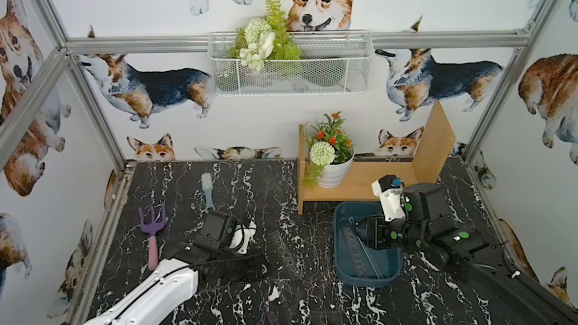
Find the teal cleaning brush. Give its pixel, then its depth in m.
(207, 178), 1.190 m
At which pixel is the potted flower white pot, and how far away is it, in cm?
(331, 153), 93.4 cm
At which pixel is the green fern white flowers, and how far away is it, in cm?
(259, 40), 81.4 cm
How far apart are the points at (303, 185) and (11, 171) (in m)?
0.654
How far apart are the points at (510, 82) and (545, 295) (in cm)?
76.8
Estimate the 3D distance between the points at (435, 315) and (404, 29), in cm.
73.0
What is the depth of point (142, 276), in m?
0.976
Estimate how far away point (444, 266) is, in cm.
58.6
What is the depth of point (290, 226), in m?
1.071
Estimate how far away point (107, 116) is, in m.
1.124
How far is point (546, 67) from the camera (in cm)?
92.9
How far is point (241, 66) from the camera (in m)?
0.865
